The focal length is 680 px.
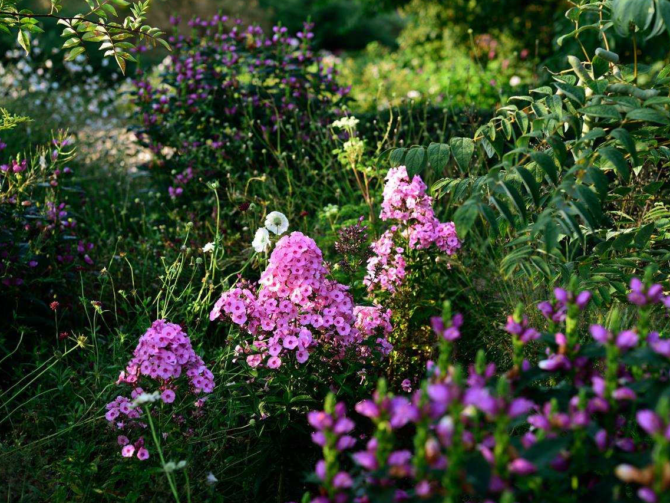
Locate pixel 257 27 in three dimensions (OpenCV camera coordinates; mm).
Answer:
(-600, -1728, 5228)

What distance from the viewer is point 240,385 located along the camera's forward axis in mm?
2566

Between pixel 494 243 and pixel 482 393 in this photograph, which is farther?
pixel 494 243

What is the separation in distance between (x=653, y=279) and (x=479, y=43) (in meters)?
7.71

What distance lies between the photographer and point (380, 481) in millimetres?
1273

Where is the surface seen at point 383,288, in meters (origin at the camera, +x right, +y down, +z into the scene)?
(0.22, 0.17, 3.10)

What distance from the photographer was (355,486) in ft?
4.76

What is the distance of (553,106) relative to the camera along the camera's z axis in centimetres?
232

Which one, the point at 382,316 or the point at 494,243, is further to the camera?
the point at 494,243

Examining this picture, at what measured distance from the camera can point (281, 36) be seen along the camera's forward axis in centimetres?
531

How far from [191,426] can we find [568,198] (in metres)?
1.70

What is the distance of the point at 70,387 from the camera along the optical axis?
288 cm

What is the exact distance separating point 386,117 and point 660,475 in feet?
15.2

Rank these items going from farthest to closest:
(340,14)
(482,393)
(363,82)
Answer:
(340,14) > (363,82) > (482,393)

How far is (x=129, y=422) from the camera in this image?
92.4 inches

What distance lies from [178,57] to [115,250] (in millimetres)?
2392

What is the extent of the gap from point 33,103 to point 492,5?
578 cm

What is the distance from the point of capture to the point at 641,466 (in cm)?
134

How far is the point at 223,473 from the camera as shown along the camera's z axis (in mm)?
2497

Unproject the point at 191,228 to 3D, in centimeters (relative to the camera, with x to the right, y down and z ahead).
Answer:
(-88, -14, 416)

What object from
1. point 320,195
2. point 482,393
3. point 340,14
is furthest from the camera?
point 340,14

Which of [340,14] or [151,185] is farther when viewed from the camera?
[340,14]

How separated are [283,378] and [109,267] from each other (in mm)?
1821
